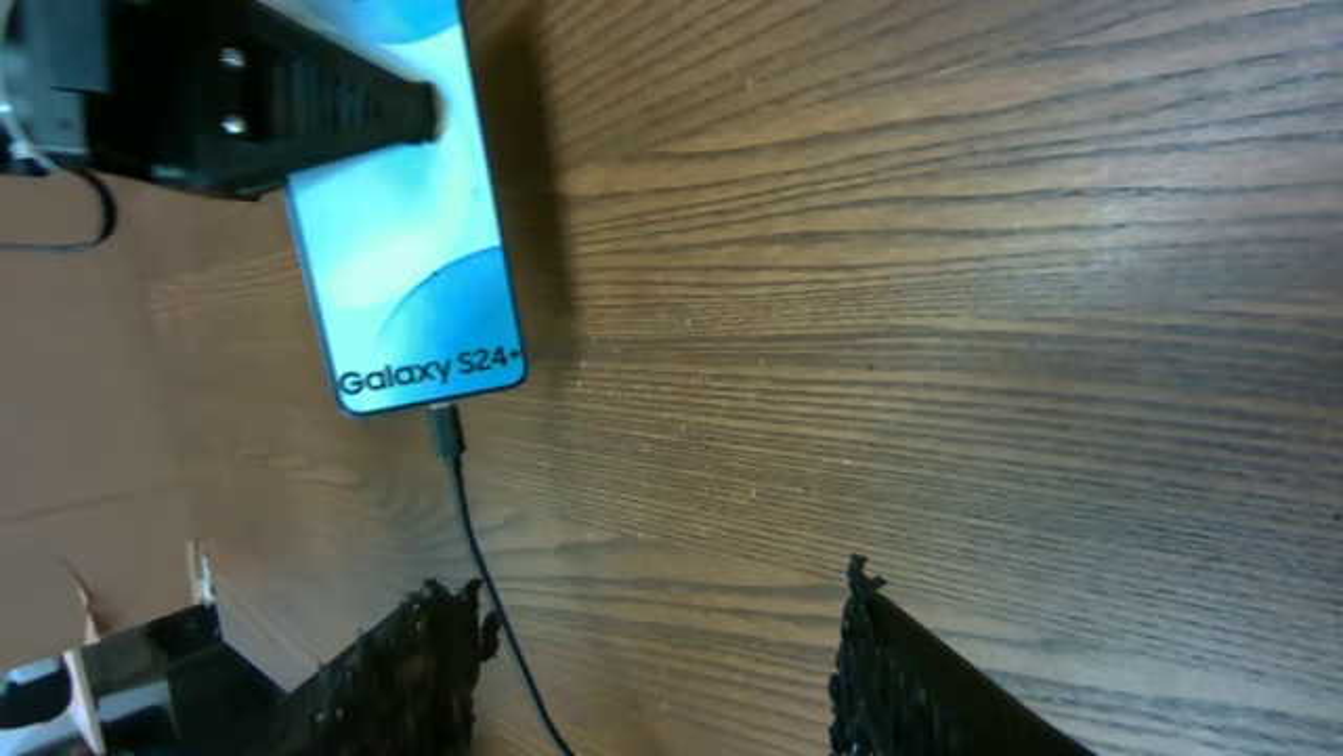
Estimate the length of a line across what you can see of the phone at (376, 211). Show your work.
True span ≈ 7.8 cm
Endpoints: (292, 228), (492, 190)
Span in the image = √((492 − 292)² + (228 − 190)²) = 204 px
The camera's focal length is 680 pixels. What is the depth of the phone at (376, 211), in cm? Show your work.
Distance = focal length × true span ÷ span in the image = 680 × 7.8 ÷ 204 = 26.0 cm
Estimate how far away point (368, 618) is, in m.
0.520
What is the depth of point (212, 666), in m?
3.002
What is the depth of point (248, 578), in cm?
70.2
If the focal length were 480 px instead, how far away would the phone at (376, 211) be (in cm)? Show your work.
Distance = focal length × true span ÷ span in the image = 480 × 7.8 ÷ 204 = 18.4 cm
